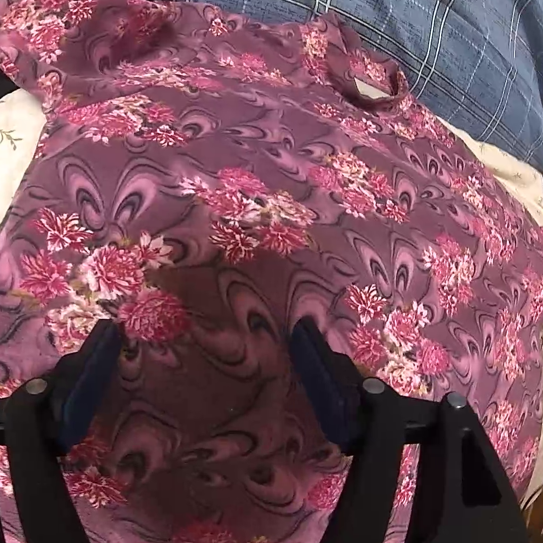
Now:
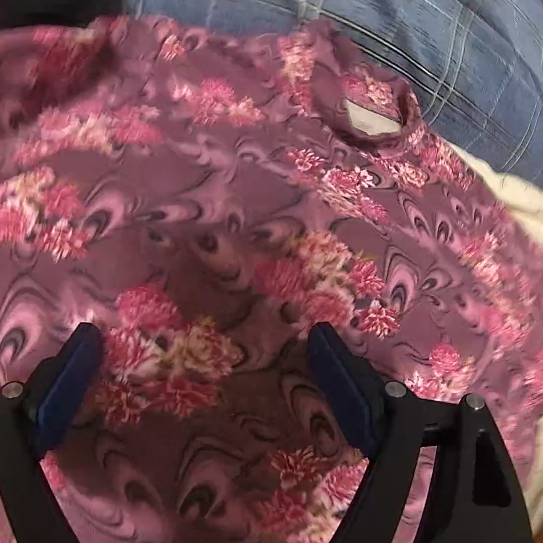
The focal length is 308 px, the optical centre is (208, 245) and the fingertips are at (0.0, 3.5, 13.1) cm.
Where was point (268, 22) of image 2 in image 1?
[290, 14]
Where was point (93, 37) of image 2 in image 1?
[165, 10]
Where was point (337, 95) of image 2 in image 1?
[345, 67]
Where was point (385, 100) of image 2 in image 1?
[379, 77]
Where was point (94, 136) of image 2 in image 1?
[173, 80]
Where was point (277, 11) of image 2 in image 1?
[296, 6]
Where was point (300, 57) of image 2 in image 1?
[316, 39]
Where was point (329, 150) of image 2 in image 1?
[342, 107]
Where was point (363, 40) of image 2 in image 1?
[361, 30]
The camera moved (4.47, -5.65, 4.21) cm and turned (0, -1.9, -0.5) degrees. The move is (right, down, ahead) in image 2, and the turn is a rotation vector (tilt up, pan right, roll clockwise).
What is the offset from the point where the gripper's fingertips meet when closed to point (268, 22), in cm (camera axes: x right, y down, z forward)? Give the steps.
Same point in image 1: (290, 14)
Lens distortion: too large to triangulate
Depth ≈ 20.1 cm
Right of the camera ≈ 5.0 cm
Down from the camera ≈ -18.3 cm
Offset = (right, down, depth) - fingertips = (5.0, -18.3, 20.1) - (0.0, 3.5, 13.1) = (5.0, -21.8, 7.0) cm
If I closed now, would that point be between the fingertips? no
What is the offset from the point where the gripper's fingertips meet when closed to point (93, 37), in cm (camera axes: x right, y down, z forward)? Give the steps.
Same point in image 1: (165, 10)
Lens distortion: too large to triangulate
Depth ≈ 15.9 cm
Right of the camera ≈ -7.7 cm
Down from the camera ≈ -13.8 cm
Offset = (right, down, depth) - fingertips = (-7.7, -13.8, 15.9) - (0.0, 3.5, 13.1) = (-7.7, -17.3, 2.8) cm
If I closed now, would that point be between the fingertips? no
